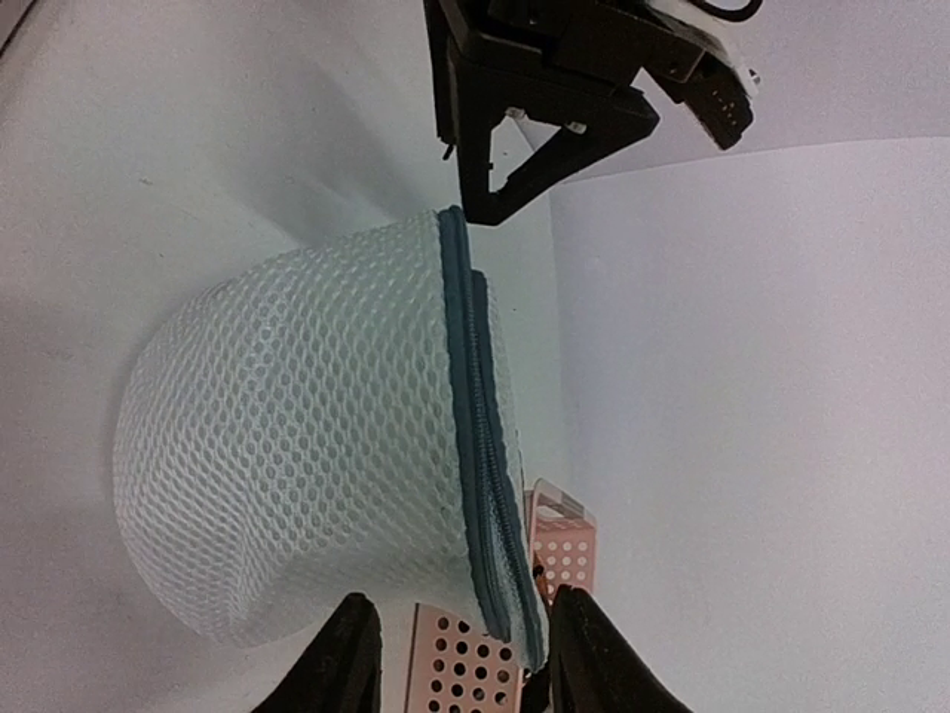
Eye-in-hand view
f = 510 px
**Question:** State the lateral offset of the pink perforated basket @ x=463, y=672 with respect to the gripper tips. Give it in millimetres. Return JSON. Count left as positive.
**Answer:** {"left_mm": 1}

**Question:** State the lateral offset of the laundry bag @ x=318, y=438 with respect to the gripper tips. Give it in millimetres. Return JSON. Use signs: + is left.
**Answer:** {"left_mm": 37}

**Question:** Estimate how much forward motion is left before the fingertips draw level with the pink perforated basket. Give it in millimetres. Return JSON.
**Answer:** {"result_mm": 107}

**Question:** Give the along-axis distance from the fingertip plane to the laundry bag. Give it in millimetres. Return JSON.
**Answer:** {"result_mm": 39}

